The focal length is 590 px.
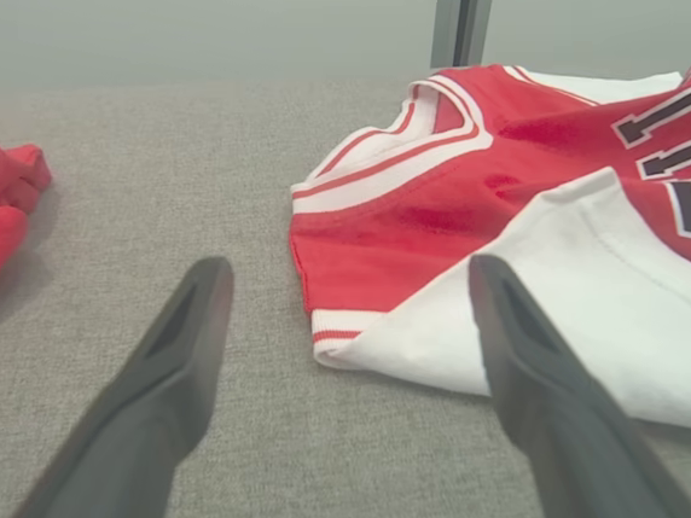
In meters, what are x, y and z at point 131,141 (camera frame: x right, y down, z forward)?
(-0.116, -0.064, 0.323)

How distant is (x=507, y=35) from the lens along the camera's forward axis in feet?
2.40

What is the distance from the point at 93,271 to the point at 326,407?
0.365 feet

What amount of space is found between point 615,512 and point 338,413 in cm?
12.8

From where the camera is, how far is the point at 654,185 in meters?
0.20

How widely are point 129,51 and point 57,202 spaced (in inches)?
19.16

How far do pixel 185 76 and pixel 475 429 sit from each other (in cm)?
64.1

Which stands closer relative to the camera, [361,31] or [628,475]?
[628,475]

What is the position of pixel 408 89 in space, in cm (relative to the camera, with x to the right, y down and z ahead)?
(4.3, -11.3, 38.9)

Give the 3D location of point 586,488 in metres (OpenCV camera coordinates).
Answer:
(0.026, 0.025, 0.065)

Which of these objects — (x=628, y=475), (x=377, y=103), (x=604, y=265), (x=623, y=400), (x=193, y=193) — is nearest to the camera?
(x=628, y=475)

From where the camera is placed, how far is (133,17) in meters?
0.67

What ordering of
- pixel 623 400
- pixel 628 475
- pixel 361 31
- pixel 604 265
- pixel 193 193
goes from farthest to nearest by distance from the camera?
pixel 361 31
pixel 193 193
pixel 604 265
pixel 623 400
pixel 628 475

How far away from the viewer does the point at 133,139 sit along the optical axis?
325mm

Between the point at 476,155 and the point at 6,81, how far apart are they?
665 mm

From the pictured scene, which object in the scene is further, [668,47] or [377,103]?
[668,47]

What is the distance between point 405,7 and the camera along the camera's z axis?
0.69 metres

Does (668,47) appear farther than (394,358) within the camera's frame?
Yes

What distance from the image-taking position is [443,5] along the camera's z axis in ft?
2.29

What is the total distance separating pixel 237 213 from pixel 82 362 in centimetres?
9.2

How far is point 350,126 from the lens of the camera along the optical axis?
1.096 ft

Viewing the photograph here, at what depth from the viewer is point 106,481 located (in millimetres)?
65

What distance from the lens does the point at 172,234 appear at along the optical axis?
0.822 feet
